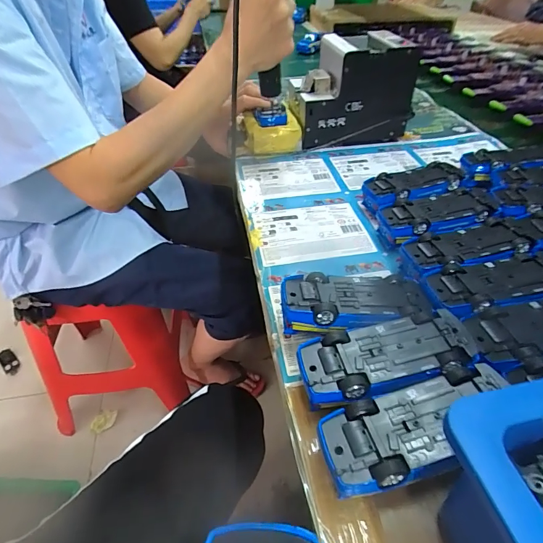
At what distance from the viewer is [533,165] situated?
491 millimetres

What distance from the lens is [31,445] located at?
1.01 m

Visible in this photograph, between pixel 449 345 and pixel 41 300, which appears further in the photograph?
pixel 41 300

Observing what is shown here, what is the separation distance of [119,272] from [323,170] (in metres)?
0.39

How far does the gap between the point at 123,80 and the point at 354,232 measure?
0.64 m

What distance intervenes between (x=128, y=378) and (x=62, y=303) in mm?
275

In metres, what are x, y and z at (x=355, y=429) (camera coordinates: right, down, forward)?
(0.055, 0.103, 0.242)

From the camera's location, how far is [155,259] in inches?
26.59

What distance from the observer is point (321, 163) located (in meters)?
0.60

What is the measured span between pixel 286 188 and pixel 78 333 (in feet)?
3.25

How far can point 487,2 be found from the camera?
1.73m

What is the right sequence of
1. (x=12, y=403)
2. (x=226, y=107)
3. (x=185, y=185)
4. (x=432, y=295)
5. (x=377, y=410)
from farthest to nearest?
1. (x=12, y=403)
2. (x=185, y=185)
3. (x=226, y=107)
4. (x=432, y=295)
5. (x=377, y=410)

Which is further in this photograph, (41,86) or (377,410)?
(41,86)

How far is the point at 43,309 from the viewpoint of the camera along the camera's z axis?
70.3 centimetres

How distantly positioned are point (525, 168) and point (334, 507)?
1.586 feet

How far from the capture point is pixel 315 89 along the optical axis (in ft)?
1.98

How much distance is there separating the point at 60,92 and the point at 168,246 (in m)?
0.32

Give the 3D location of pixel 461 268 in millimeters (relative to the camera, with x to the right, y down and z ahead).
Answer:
(178, -3, 345)

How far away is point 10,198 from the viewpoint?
22.18 inches

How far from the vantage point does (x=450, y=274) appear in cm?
33.9

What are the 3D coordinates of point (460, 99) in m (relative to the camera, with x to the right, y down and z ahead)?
(0.435, -0.398, 0.851)

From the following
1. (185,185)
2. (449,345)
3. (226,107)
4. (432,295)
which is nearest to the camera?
(449,345)

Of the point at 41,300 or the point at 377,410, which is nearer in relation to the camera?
the point at 377,410
